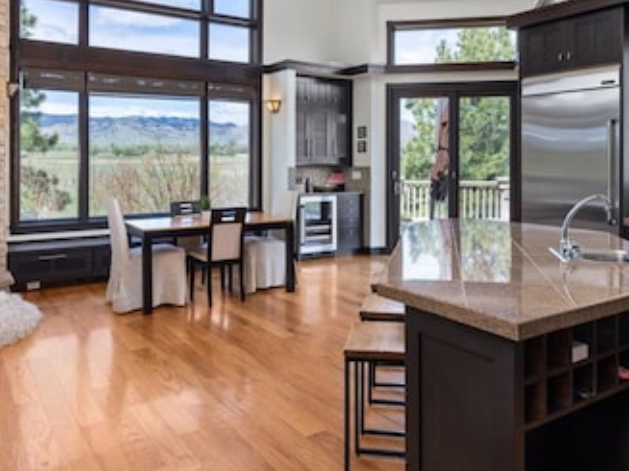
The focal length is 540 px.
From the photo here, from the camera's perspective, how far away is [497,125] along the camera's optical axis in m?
6.89

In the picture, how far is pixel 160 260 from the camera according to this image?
4.86 metres

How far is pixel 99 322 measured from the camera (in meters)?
4.53

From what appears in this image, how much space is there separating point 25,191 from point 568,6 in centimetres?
565

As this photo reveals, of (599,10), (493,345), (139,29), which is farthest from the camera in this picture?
(139,29)

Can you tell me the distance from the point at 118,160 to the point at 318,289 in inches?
115

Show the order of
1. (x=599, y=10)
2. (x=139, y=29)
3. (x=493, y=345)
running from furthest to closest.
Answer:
(x=139, y=29) → (x=599, y=10) → (x=493, y=345)

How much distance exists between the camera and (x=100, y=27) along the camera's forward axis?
6.23 m

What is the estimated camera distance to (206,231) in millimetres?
4955

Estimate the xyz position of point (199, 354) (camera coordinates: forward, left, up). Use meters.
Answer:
(3.79, 0.78, -0.79)

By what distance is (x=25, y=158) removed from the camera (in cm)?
589

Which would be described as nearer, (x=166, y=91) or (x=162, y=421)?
(x=162, y=421)

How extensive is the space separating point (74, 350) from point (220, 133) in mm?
4026

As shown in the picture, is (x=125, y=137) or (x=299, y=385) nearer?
(x=299, y=385)

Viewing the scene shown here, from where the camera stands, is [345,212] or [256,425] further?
[345,212]

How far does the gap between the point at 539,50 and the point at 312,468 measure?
12.9 ft

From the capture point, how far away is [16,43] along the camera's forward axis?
5.63 metres

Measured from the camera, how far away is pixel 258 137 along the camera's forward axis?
751 centimetres

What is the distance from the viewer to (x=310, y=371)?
3.46 meters

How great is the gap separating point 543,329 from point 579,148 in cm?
339

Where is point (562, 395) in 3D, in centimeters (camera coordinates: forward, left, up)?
(171, -77, -49)

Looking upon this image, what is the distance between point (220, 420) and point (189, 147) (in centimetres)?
477

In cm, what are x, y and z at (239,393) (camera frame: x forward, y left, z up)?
(318, 42, -88)
